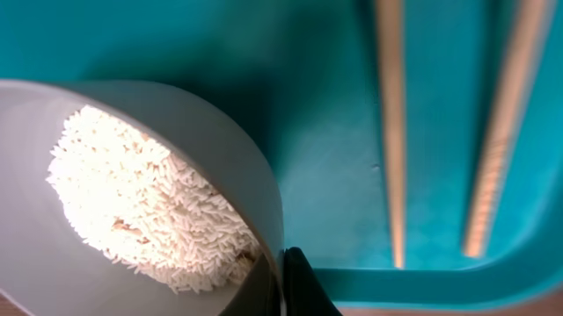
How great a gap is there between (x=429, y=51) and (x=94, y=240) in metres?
0.160

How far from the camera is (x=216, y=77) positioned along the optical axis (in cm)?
10.8

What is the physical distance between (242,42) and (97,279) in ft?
0.408

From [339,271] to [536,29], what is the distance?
0.128 metres

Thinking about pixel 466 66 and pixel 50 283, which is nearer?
pixel 466 66

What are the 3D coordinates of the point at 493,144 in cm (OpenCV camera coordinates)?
(8.0, -0.6, 10.7)

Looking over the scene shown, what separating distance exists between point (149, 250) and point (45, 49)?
3.69 inches

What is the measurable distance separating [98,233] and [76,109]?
58 millimetres

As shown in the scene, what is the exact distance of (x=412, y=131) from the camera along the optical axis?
109 millimetres

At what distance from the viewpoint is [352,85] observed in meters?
0.103

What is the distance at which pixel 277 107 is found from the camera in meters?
0.111

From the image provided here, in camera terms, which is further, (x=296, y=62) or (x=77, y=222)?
(x=77, y=222)

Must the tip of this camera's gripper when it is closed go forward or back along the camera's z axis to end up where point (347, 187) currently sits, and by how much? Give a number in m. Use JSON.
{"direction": "forward", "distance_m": 0.029}

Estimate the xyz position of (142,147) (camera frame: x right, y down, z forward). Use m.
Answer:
(-0.056, -0.005, 0.113)

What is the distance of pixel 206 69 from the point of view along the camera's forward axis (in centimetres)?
10.7

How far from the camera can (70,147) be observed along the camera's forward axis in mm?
116

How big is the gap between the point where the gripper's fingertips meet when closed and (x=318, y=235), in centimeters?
5.0

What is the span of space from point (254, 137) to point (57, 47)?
84 millimetres

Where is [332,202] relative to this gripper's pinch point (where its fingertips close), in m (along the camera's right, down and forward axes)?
(0.023, -0.014, 0.035)

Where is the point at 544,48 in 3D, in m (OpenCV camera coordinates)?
(0.083, -0.035, 0.090)

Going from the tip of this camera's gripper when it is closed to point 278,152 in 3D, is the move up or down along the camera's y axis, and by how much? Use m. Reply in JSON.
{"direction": "up", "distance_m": 0.037}

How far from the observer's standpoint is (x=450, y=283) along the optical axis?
14.0 centimetres

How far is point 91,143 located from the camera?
0.114 meters

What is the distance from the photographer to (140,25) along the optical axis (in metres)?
0.102

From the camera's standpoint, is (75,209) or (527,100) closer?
(527,100)
